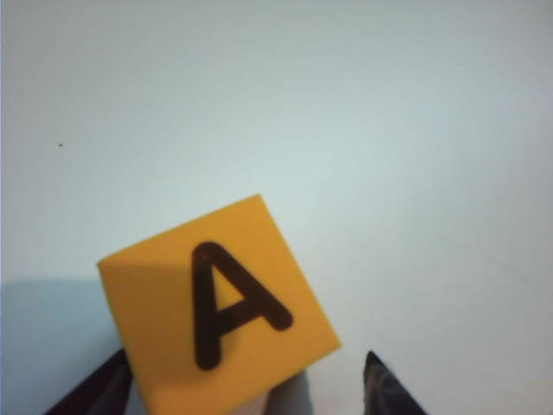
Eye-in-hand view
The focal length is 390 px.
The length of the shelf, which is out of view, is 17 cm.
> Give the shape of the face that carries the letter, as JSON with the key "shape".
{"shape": "square"}
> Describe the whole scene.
An orange block with a dark letter A on its face sits in front of a plain, pale surface. Blurry dark shapes, likely the gripper's fingertips, are at the bottom edge on either side of it. A bluish patch is visible at the lower left.
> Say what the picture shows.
The picture shows a close-up of an orange block marked with a dark letter A against a pale background.
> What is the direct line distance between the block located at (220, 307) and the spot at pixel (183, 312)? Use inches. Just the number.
0.4
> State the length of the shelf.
17 cm
